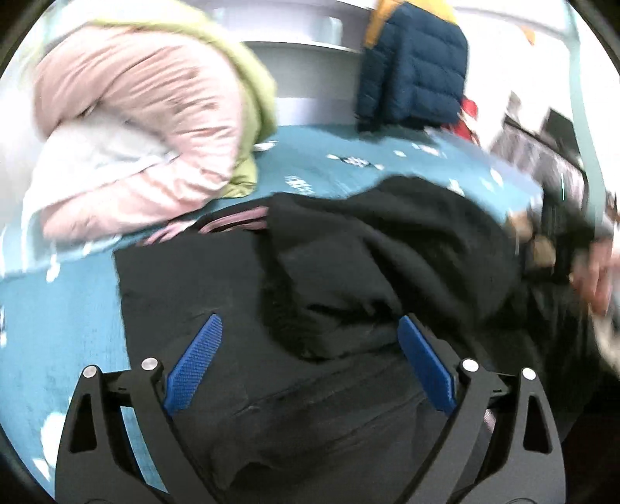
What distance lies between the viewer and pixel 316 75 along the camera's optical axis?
0.90 m

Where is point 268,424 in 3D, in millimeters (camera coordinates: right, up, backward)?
(-35, -145, -162)

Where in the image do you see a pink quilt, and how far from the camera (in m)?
(148, 125), 0.322 m

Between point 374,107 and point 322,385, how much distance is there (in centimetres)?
93.6

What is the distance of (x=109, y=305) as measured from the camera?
24.2 centimetres

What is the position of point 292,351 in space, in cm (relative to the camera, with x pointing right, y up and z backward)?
(-1.6, -9.4, -21.2)

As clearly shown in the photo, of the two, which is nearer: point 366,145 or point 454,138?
point 366,145

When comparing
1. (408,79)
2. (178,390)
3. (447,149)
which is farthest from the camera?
(447,149)

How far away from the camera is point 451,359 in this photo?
71 millimetres

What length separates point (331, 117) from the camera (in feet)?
3.49

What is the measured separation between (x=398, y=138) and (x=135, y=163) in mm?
1067

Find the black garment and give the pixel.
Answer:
(349, 271)

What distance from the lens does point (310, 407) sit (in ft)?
0.58

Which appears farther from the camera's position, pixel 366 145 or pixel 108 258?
pixel 366 145

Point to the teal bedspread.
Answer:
(50, 318)

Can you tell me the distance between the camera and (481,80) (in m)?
1.23

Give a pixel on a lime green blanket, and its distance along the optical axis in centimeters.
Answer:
(252, 101), 48.0 centimeters

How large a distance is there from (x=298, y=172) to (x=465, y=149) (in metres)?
1.11

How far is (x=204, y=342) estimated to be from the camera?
90mm

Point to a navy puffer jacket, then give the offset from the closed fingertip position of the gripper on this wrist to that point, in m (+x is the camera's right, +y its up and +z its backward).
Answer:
(415, 66), offset (0.437, 0.801, -0.567)

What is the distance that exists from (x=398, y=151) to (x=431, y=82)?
40.0 centimetres

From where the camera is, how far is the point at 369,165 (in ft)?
2.22

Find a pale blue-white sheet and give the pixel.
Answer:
(89,155)
